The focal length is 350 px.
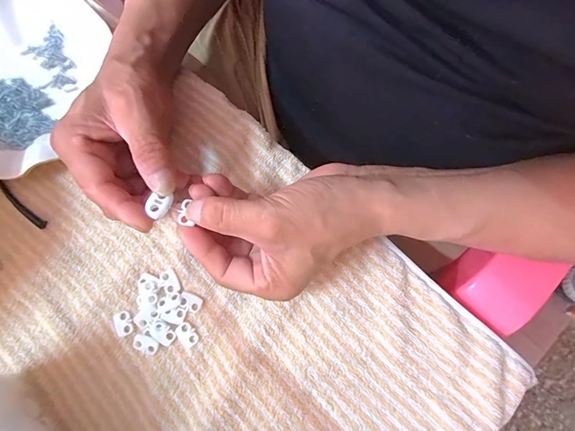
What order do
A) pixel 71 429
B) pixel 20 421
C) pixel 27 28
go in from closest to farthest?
pixel 20 421, pixel 71 429, pixel 27 28

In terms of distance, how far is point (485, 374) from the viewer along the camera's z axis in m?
0.252

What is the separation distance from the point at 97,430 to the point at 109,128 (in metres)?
0.212

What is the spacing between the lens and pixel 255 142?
0.991 ft

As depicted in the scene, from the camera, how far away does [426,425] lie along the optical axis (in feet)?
0.814

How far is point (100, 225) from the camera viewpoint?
284mm

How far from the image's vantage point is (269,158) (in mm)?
297

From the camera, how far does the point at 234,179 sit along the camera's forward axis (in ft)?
0.971

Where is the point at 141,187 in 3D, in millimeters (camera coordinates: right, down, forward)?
(-112, -22, 265)

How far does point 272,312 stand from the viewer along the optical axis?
0.861 feet

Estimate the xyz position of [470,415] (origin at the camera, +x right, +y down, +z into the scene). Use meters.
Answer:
(0.127, 0.139, 0.247)

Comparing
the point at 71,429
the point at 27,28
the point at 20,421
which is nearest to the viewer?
the point at 20,421

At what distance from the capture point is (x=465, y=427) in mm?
244

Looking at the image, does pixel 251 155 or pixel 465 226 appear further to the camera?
pixel 251 155

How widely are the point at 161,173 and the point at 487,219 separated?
0.691ft

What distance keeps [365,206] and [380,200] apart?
10 mm

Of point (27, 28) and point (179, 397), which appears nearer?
point (179, 397)

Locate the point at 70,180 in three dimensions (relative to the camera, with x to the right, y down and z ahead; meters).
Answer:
(-0.186, -0.030, 0.296)

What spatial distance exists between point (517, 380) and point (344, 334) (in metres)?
0.122

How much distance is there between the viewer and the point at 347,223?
211 mm

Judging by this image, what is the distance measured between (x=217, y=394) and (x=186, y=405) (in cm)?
2.5

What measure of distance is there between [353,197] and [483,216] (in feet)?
0.284

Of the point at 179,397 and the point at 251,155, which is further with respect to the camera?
the point at 251,155
